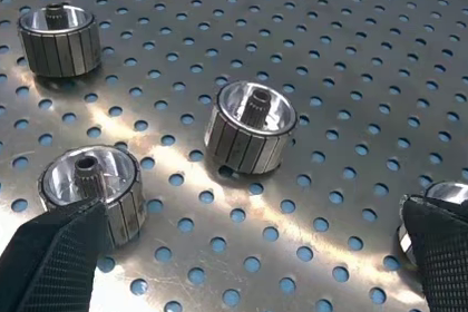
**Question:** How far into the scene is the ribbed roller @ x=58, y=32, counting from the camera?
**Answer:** about 20 cm

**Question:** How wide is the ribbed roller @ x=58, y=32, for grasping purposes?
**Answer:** about 4 cm

